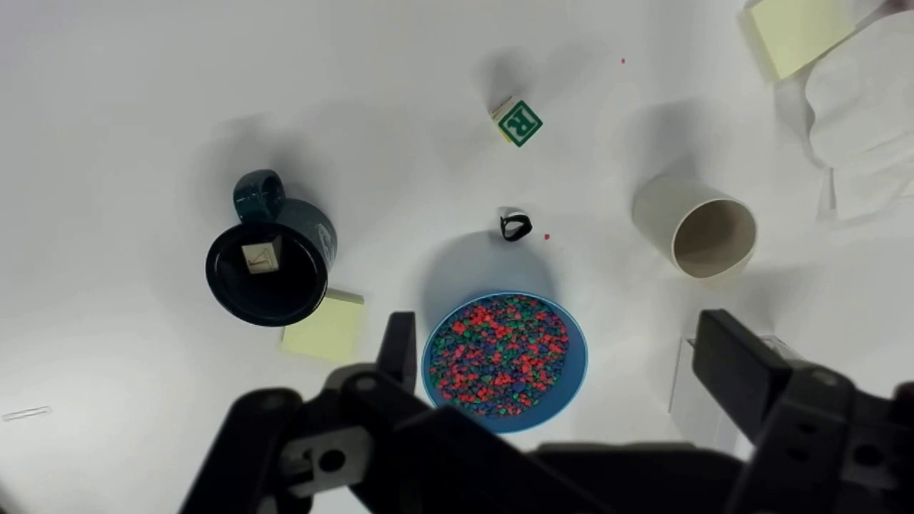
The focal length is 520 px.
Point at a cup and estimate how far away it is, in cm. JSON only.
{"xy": [690, 236], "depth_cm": 55.5}
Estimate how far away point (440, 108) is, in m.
0.510
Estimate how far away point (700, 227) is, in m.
0.547
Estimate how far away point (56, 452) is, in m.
0.656
